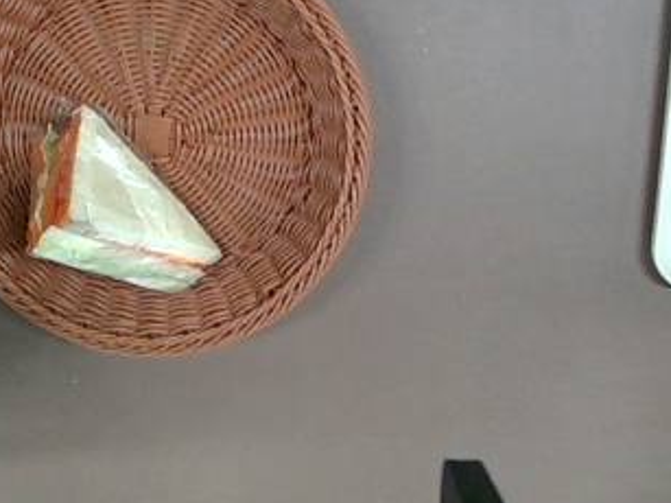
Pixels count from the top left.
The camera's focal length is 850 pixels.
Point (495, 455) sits 69 centimetres from the camera.
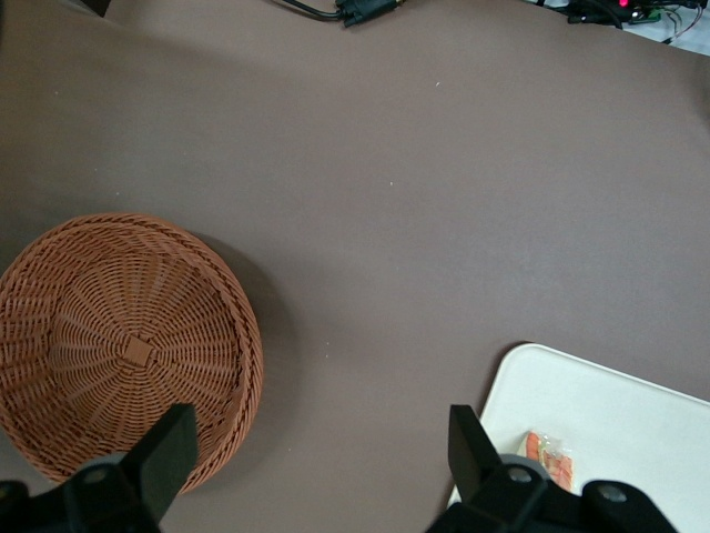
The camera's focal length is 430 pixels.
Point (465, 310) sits 45 centimetres from the camera.
